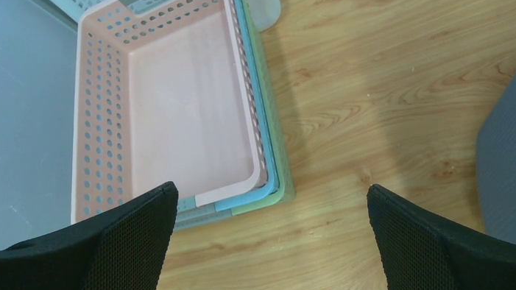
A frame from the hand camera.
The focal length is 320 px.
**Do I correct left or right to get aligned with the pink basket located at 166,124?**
Left.

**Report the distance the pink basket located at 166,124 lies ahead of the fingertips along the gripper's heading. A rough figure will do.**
Around 8in.

